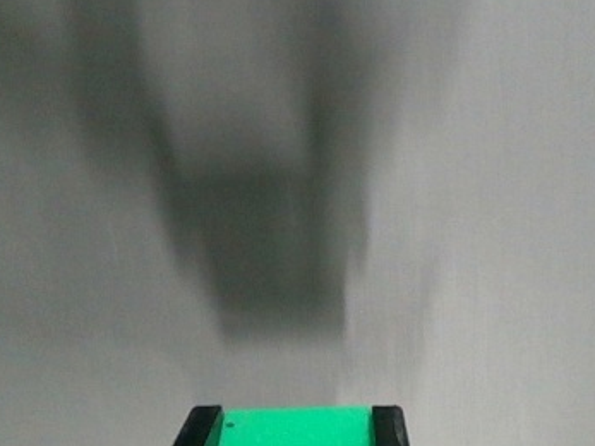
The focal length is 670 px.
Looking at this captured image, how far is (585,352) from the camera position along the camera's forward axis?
18.3cm

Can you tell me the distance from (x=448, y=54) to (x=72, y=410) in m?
0.15

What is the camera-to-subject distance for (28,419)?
0.20 m

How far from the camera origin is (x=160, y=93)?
0.15m

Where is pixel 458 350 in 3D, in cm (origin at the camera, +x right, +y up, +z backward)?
(4.5, -3.6, -18.4)

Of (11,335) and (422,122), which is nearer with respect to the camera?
(422,122)

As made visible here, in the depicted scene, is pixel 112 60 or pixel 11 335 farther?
pixel 11 335

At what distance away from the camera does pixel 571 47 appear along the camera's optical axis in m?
0.14

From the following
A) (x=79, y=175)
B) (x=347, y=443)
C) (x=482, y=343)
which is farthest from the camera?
(x=482, y=343)

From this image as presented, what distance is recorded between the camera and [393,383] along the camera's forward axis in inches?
7.54

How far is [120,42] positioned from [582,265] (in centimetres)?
12.4

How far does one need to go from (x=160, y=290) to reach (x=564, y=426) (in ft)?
0.42

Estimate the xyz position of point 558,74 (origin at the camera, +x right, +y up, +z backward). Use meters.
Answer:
(0.057, 0.033, -0.143)

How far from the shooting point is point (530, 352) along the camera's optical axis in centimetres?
18.4

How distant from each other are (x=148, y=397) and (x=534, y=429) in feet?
0.38

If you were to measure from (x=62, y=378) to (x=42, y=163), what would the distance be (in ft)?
0.23

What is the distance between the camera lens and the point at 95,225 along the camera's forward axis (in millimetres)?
167

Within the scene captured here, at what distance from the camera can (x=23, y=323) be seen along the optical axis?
0.603 feet

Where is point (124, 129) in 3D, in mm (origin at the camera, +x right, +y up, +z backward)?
(-39, 21, -153)

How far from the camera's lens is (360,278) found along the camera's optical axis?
173 millimetres

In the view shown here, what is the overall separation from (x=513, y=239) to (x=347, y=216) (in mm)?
43

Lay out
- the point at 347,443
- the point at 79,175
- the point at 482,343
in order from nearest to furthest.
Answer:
the point at 347,443, the point at 79,175, the point at 482,343

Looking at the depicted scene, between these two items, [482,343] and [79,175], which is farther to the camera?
[482,343]
